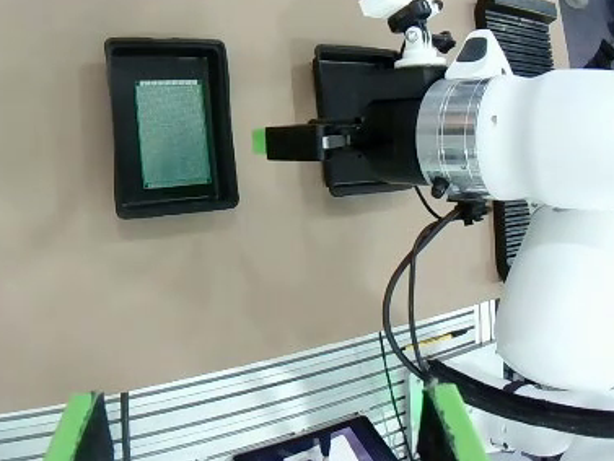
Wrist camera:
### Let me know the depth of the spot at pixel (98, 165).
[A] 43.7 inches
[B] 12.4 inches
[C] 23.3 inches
C

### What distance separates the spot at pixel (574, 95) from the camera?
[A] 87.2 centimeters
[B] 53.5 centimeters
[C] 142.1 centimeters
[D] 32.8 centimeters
D

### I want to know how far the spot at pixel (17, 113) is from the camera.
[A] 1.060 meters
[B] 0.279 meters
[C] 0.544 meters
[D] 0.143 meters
C

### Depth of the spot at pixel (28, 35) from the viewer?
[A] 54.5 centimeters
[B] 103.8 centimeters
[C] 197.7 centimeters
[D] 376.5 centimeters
A

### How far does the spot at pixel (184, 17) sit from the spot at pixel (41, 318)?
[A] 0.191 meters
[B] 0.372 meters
B

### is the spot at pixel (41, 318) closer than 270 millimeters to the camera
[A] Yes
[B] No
B

